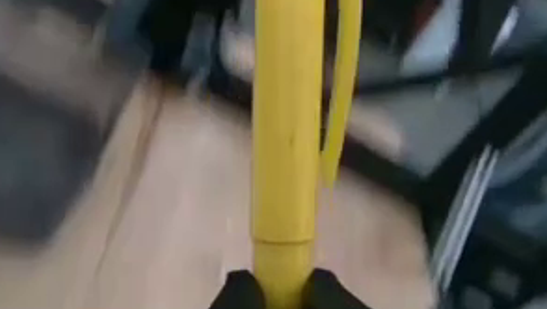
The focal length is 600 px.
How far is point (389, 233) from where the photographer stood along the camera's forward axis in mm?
668

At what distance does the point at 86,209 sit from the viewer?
0.444m

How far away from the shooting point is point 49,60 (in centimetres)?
50.2

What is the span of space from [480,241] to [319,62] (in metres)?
0.706

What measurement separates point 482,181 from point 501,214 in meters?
0.168

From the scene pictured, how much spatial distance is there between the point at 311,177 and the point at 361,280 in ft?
1.628

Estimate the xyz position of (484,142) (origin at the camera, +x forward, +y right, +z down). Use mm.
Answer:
(676, 228, -12)

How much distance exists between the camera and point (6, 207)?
1.255 feet

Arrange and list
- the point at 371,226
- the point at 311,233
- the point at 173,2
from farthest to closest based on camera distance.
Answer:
the point at 371,226, the point at 173,2, the point at 311,233

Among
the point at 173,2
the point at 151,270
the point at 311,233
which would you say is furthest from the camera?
the point at 173,2

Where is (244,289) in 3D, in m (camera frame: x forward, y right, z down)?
(0.096, -0.005, 0.022)

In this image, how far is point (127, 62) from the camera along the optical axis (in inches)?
19.92

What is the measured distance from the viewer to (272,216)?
97 millimetres

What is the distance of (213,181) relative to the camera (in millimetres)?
558

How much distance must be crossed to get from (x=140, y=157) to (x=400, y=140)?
0.444 meters

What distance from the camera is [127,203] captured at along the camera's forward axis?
472 mm

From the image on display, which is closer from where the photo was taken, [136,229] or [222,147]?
[136,229]

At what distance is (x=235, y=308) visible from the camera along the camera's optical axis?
0.087 metres

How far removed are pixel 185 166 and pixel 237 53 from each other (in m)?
0.275

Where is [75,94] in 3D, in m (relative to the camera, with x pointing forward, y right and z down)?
(0.515, -0.172, -0.052)

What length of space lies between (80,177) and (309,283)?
0.397 metres

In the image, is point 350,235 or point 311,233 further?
point 350,235
